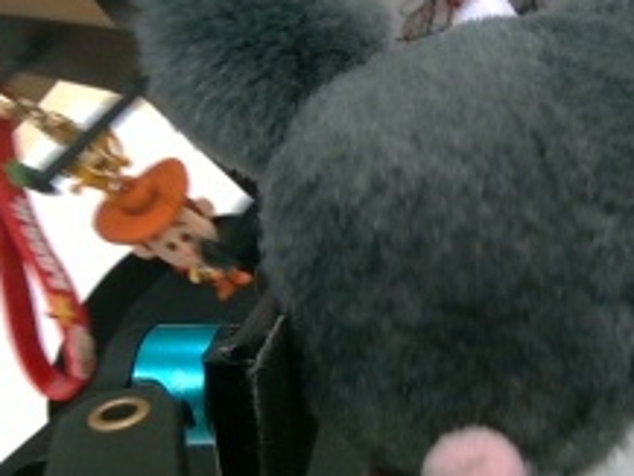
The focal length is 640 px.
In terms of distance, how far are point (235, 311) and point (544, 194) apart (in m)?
0.314

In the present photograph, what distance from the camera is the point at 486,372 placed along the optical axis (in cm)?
6.3

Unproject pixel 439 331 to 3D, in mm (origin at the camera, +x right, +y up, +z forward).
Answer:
(13, -10, 65)

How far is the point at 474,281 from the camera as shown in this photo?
0.063 metres

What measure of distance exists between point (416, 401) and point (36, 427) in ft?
1.239

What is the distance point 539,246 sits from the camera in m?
0.062

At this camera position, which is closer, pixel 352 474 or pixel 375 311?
pixel 375 311

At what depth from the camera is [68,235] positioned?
0.484m

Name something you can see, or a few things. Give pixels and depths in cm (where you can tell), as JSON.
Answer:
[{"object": "grey plush toy", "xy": [518, 240], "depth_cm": 6.2}, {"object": "red strap keychain", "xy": [36, 273]}]

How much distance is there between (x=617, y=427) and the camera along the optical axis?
6.0 cm

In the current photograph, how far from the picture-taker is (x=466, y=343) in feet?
0.210

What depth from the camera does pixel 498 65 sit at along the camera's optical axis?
6.9 cm

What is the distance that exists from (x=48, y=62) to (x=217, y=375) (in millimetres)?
172

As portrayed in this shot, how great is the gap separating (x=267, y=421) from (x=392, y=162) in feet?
0.105

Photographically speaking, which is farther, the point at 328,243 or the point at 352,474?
the point at 352,474

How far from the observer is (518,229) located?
2.46 inches

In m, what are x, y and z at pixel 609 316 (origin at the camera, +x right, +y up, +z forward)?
(0.030, -0.008, 0.061)

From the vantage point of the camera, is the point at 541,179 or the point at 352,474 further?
the point at 352,474
